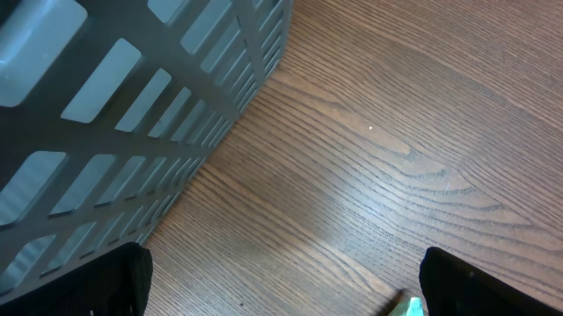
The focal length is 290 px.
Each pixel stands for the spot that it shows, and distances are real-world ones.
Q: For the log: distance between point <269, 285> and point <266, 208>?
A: Roughly 3.0 inches.
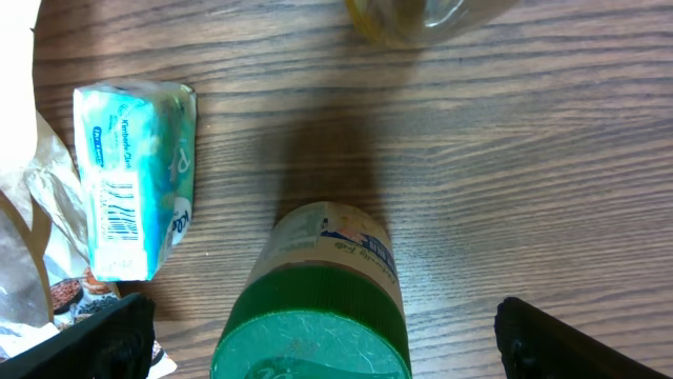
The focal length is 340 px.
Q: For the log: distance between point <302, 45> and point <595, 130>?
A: Roughly 5.5 inches.
